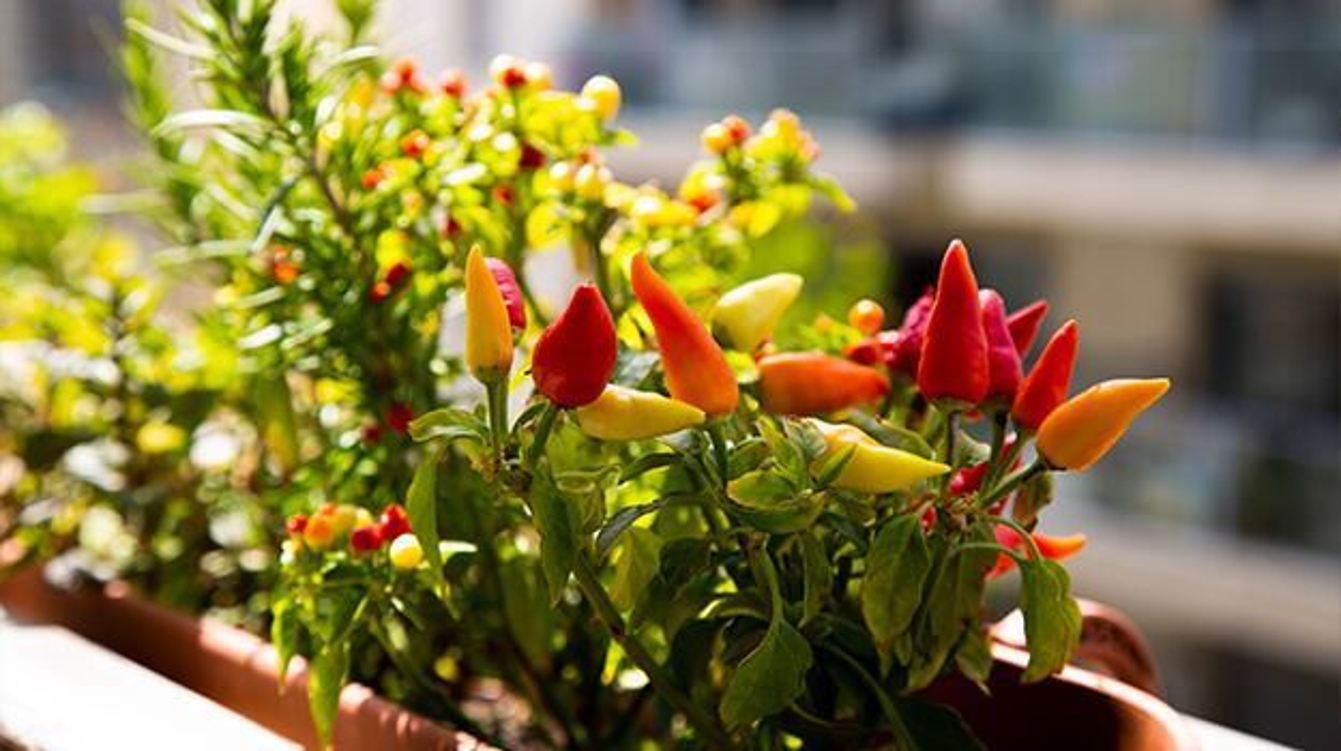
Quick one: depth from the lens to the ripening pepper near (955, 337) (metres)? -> 0.458
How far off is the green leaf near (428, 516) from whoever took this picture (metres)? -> 0.458
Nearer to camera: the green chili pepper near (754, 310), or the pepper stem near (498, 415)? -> pepper stem
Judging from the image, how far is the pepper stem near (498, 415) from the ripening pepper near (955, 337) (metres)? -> 0.112
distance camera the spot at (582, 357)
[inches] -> 17.0
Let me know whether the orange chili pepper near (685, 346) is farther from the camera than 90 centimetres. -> nope
